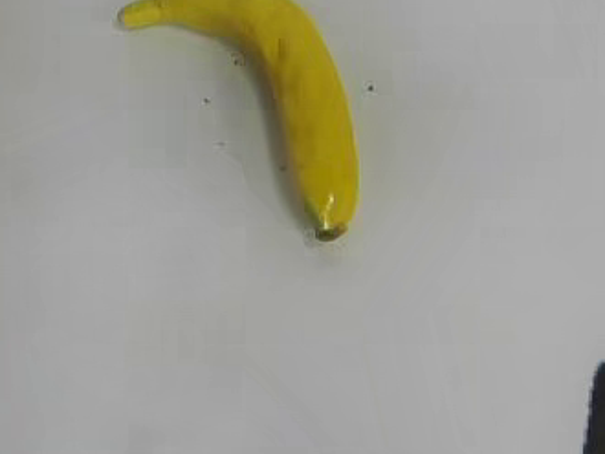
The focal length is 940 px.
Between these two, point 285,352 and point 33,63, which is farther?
point 33,63

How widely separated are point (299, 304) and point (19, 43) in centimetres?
22.8

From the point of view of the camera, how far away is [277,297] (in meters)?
0.434

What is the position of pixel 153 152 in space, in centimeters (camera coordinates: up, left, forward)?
(3.8, 7.7, 47.7)

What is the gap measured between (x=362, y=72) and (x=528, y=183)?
10.6cm

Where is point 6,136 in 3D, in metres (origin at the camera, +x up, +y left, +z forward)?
(0.048, 0.156, 0.486)

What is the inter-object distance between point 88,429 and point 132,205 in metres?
0.113

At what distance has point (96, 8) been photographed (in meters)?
0.531

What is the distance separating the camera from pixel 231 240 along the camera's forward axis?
0.450 metres

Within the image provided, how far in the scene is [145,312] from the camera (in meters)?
0.432

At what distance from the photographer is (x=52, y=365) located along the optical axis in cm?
42.0

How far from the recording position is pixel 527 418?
1.323 ft

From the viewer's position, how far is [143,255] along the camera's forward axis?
1.466 feet

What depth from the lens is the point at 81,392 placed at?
413 mm

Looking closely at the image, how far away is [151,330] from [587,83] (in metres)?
0.256

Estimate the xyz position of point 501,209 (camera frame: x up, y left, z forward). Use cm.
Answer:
(0.9, -9.4, 45.4)

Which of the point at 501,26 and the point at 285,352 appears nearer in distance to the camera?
the point at 285,352

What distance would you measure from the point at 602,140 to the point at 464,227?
0.086 metres

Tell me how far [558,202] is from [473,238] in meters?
0.046

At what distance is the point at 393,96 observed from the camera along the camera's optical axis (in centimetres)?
49.1
